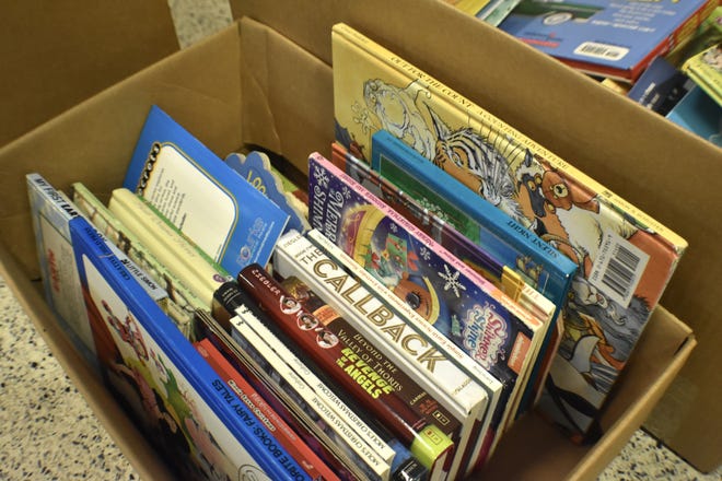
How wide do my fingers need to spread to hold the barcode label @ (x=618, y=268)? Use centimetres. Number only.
3.4
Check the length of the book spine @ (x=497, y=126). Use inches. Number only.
11.2
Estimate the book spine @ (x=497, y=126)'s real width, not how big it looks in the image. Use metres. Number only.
0.011
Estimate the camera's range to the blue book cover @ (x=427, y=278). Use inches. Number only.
29.6
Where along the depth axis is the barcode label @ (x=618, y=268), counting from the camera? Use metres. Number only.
0.686
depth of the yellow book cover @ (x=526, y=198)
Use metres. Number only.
0.717
